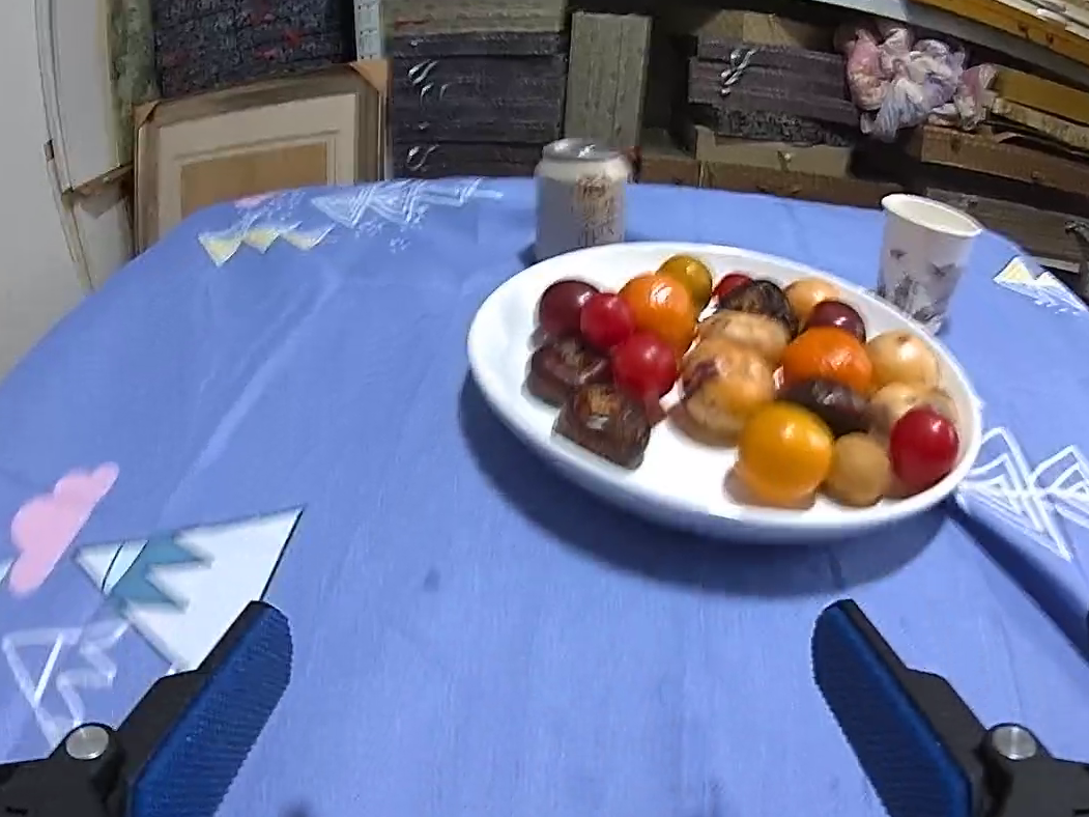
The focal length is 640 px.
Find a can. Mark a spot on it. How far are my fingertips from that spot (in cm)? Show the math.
Where the fingertips would meet: pixel (547, 597), depth ≈ 13.1 cm
Can: pixel (579, 176), depth ≈ 39.6 cm
Forward = object depth - fingertip depth = 39.6 - 13.1 = 26.5 cm
Right of the fingertips ≈ 2.0 cm
Down from the fingertips ≈ -20.2 cm
Distance = √(forward² + right² + down²) = √(26.5² + 2.0² + (-20.2)²) = 33.4 cm
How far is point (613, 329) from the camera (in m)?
0.296
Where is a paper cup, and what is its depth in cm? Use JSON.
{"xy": [924, 236], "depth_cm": 34.8}
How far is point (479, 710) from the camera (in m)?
0.185
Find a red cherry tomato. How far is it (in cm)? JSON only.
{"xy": [924, 443], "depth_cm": 22.7}
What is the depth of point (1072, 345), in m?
0.387
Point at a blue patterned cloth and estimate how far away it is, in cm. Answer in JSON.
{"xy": [550, 793], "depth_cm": 16.3}
